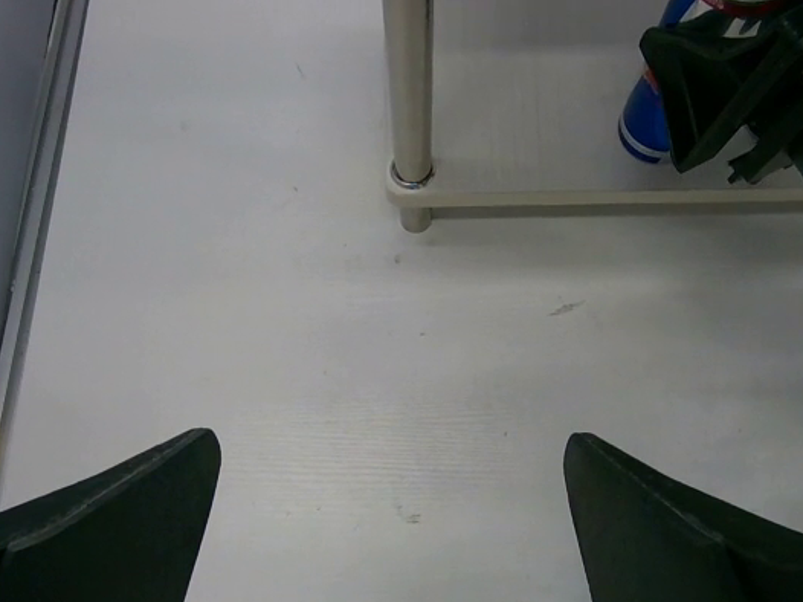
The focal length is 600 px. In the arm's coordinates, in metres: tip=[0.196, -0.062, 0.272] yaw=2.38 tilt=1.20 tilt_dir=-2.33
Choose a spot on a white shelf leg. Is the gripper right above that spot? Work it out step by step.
White shelf leg: pixel (411, 106)
Spot straight below the gripper: (404, 522)
Offset right in the picture ≈ 0.003 m
Offset up in the picture ≈ 0.209 m
Picture right, in the arm's axes = (cos(yaw), sin(yaw)) = (cos(2.38), sin(2.38)) = (-0.724, 0.690)
Picture up, in the arm's axes = (-sin(yaw), cos(yaw)) = (-0.690, -0.724)
Move = offset right × picture right + offset up × picture up = 0.003 × (-0.724, 0.690) + 0.209 × (-0.690, -0.724) = (-0.146, -0.149) m
Target = tip + move = (0.196, -0.062) + (-0.146, -0.149) = (0.050, -0.211) m
Length of the move = √((-0.146)² + (-0.149)²) = 0.209 m
Lined up (within 0.02 m)? 0.209 ≥ 0.02, so no
